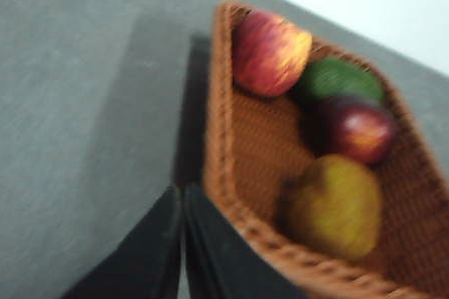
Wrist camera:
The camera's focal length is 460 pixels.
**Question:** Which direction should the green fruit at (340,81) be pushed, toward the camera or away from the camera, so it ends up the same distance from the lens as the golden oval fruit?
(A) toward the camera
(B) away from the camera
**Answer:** A

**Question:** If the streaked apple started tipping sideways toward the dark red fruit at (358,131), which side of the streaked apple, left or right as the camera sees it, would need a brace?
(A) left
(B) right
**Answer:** B

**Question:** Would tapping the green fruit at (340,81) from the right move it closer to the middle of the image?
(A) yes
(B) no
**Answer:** A

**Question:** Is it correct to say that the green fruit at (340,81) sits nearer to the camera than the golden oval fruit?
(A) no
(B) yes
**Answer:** A

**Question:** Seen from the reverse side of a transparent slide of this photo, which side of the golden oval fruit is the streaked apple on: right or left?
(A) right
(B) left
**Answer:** A

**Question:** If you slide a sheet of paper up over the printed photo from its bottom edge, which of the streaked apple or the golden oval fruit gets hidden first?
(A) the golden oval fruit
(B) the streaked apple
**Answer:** A

